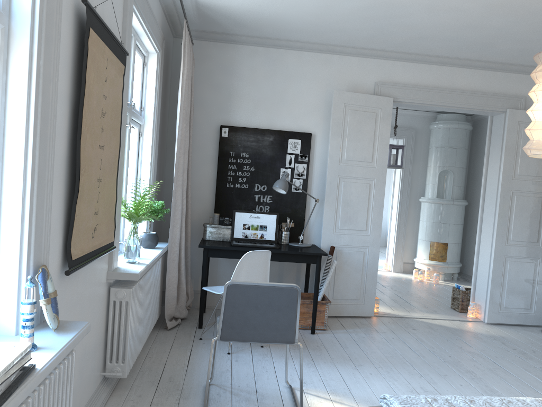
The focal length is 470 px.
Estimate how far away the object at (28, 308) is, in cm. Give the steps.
Edges: (31, 275), (32, 351)
Physical size ≈ 23.7 cm
Size in the image = √((32 − 31)² + (351 − 275)²) = 76 px
Distance from the camera = focal length × physical size / size in the image = 470 × 23.7 / 76 = 146.6 cm
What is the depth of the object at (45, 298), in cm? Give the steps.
Edges: (43, 264), (53, 330)
Physical size ≈ 23.8 cm
Size in the image = √((53 − 43)² + (330 − 264)²) = 67 px
Distance from the camera = focal length × physical size / size in the image = 470 × 23.8 / 67 = 167.0 cm
